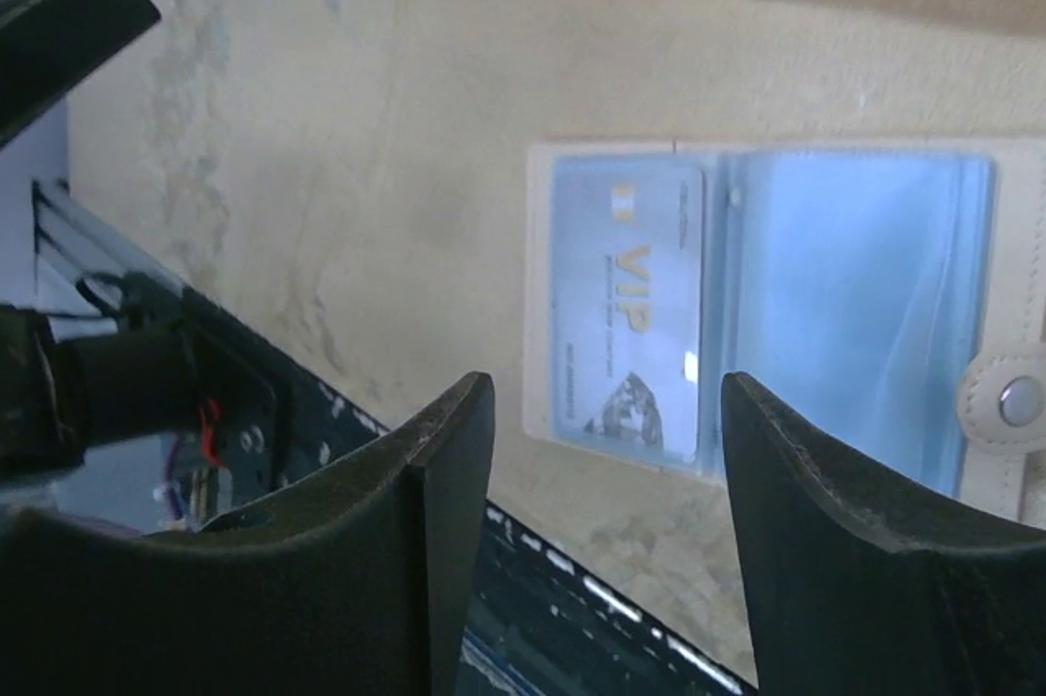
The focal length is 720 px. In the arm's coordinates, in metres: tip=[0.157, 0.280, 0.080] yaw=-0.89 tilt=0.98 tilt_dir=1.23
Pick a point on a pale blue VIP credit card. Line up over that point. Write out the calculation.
Pale blue VIP credit card: pixel (628, 199)
Where the gripper would land: (758, 347)
Gap right in the image: about -0.044 m
Gap up in the image: about 0.042 m
Image right, in the arm's axes = (cos(yaw), sin(yaw)) = (cos(-0.89), sin(-0.89)) = (0.629, -0.777)
Image up, in the arm's axes = (-sin(yaw), cos(yaw)) = (0.777, 0.629)
Move = gap right * image right + gap up * image up = -0.044 * (0.629, -0.777) + 0.042 * (0.777, 0.629) = (0.005, 0.061) m
New position = tip + move = (0.157, 0.280) + (0.005, 0.061) = (0.162, 0.341) m
Distance to move = sqrt(0.005^2 + 0.061^2) = 0.061 m
Lined up already (within 0.02 m)? 0.061 >= 0.02, so no
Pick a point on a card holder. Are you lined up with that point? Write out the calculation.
Card holder: pixel (864, 270)
Where the gripper would land: (758, 347)
Gap right in the image: about 0.028 m
Gap up in the image: about 0.022 m
Image right, in the arm's axes = (cos(yaw), sin(yaw)) = (cos(-0.89), sin(-0.89)) = (0.629, -0.777)
Image up, in the arm's axes = (-sin(yaw), cos(yaw)) = (0.777, 0.629)
Move = gap right * image right + gap up * image up = 0.028 * (0.629, -0.777) + 0.022 * (0.777, 0.629) = (0.035, -0.008) m
New position = tip + move = (0.157, 0.280) + (0.035, -0.008) = (0.192, 0.272) m
Distance to move = sqrt(0.035^2 + (-0.008)^2) = 0.036 m
Lined up (within 0.02 m)? 0.036 >= 0.02, so no
